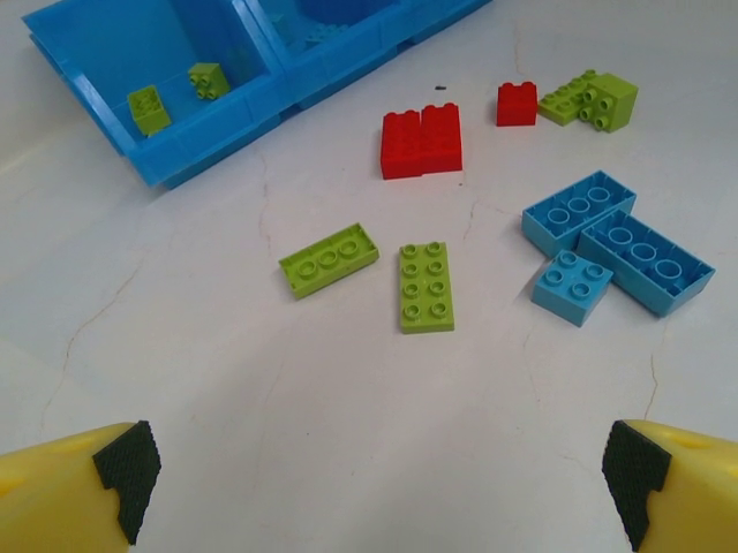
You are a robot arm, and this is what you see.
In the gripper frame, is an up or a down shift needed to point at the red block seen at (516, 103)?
up

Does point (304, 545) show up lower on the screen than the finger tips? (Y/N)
Y

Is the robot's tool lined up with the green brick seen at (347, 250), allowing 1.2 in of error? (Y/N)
N

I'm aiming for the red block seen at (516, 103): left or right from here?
right

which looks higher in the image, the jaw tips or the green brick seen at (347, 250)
the green brick seen at (347, 250)

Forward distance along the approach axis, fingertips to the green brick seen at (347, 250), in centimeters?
22.3 cm

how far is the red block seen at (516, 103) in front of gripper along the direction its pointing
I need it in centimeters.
32.6 cm

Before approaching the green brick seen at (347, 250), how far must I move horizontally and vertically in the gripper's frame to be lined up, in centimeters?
1.9 cm left; 4.9 cm down

